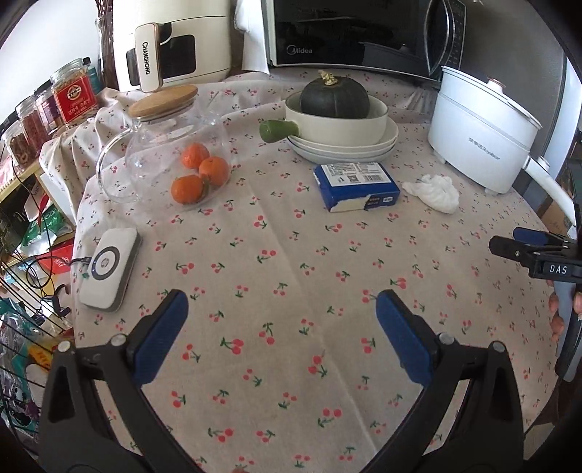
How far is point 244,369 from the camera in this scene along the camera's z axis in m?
0.140

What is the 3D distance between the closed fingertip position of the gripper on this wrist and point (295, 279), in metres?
0.060

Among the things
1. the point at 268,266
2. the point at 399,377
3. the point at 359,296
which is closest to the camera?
the point at 399,377

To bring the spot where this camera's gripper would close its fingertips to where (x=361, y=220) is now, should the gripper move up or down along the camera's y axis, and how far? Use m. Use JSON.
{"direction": "up", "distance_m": 0.044}

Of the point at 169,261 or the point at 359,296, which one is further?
the point at 169,261

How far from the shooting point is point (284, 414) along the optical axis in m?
0.117

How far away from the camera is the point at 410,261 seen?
0.198 metres

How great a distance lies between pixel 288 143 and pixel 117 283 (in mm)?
291

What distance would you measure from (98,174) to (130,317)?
0.483 feet

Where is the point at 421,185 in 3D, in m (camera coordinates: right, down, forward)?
(0.173, -0.053, 0.233)

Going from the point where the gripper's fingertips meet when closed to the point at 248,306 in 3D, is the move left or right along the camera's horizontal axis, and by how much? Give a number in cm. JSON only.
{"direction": "left", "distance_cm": 2.6}

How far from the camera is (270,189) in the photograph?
267 mm

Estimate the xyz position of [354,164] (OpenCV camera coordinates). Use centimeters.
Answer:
(9.1, -8.0, 26.1)

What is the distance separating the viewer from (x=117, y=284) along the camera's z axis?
165 mm

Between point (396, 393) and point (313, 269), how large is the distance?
0.132 m

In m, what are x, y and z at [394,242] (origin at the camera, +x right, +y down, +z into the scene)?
(0.118, 0.014, 0.214)

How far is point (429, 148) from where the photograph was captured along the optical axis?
35.4 centimetres

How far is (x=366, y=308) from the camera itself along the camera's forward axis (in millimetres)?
170

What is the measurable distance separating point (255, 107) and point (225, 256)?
0.256m

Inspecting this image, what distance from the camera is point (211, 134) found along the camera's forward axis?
0.260m

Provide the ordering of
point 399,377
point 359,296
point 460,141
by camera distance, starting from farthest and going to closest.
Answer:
point 460,141
point 359,296
point 399,377

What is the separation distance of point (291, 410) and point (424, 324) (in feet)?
0.369

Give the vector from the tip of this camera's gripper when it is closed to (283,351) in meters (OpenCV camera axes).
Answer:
(0.002, 0.057, 0.019)

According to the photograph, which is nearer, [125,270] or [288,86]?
[125,270]

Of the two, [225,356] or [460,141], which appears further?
[460,141]

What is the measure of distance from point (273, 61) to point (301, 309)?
0.322m

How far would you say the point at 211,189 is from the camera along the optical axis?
10.37 inches
